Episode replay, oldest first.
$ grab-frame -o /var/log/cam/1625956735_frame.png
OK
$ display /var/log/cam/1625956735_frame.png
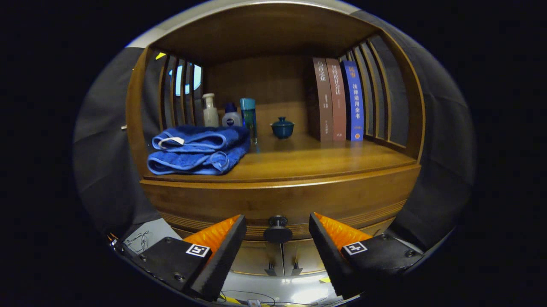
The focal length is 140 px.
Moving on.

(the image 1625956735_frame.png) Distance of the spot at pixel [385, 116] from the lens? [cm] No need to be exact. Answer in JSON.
{"value_cm": 24}

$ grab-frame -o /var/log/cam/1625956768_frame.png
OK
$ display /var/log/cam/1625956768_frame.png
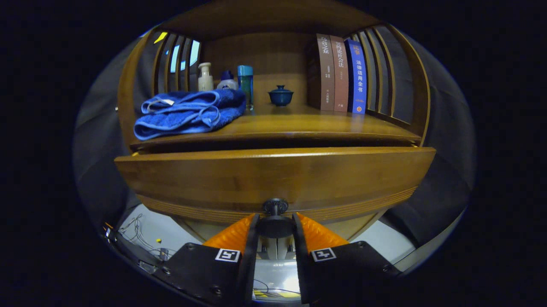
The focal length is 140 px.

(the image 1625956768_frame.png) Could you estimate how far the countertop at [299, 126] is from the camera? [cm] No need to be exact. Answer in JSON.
{"value_cm": 17}

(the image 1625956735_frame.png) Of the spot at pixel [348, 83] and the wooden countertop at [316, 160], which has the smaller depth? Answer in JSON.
{"value": "wooden countertop at [316, 160]"}

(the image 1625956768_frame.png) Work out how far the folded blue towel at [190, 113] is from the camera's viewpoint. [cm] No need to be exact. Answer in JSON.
{"value_cm": 16}

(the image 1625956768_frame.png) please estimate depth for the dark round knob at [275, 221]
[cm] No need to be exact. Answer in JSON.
{"value_cm": 11}

